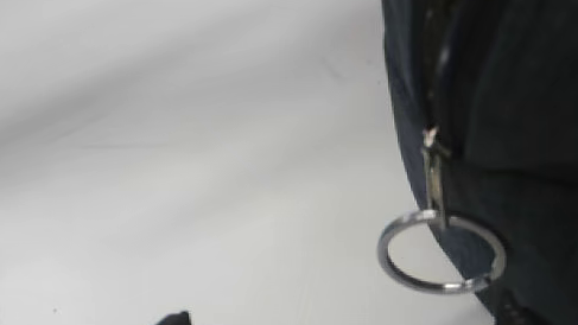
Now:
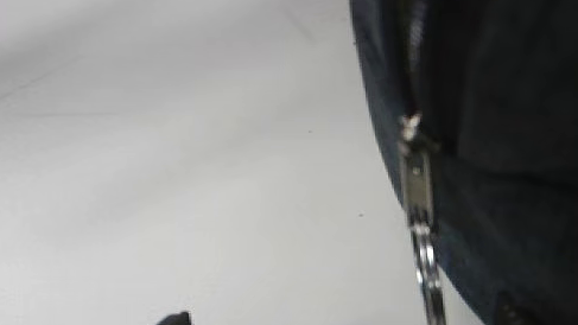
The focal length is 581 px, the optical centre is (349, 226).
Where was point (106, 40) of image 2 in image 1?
[159, 84]
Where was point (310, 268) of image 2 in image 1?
[342, 274]
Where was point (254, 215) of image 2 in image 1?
[292, 230]
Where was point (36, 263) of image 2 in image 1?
[103, 273]
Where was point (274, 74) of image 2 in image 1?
[308, 111]
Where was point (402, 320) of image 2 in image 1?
[422, 316]
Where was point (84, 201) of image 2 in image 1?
[144, 220]
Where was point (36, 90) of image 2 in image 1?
[98, 127]
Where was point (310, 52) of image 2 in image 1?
[339, 93]
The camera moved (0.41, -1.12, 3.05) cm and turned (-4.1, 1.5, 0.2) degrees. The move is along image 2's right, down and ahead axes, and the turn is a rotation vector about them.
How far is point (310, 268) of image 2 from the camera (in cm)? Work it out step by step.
Same point in image 1: (342, 274)
Lens distortion: small
Corrected for the turn = (342, 274) rotated by (4.1, -1.5, -0.2) degrees = (327, 232)
Disparity in y = 232 - 268 = -36 px
Pixels from centre = 232 - 226 = 6 px
Depth = (focal length * move down - pixels from centre * move ahead) / disparity = (581 * (-1.12) - 6 * 3.05) / (-36) = (-650.72 - 18.3) / (-36) = -669.02 / (-36) = 18.6 cm
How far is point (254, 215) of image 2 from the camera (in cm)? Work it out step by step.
Same point in image 1: (292, 230)
Lens distortion: small
Corrected for the turn = (292, 230) rotated by (4.1, -1.5, -0.2) degrees = (276, 189)
Disparity in y = 189 - 215 = -26 px
Pixels from centre = 189 - 226 = -37 px
Depth = (focal length * move down - pixels from centre * move ahead) / disparity = (581 * (-1.12) - (-37) * 3.05) / (-26) = (-650.72 - (-112.85)) / (-26) = -537.87 / (-26) = 20.7 cm
